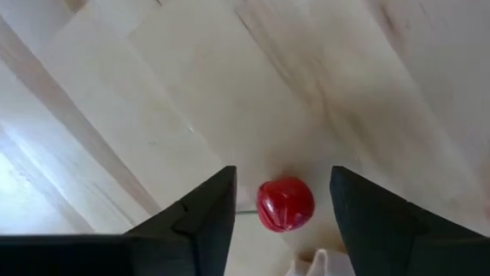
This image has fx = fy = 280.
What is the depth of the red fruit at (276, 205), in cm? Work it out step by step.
Actual size ≈ 2.5 cm
Edges: (257, 212), (311, 195)
Apparent size = √((311 - 257)² + (212 - 195)²) = 57 px
Depth = focal length × actual size / apparent size = 280 × 2.5 / 57 = 12.3 cm
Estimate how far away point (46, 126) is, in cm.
14.7
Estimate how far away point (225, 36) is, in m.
0.124
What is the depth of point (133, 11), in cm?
12.7
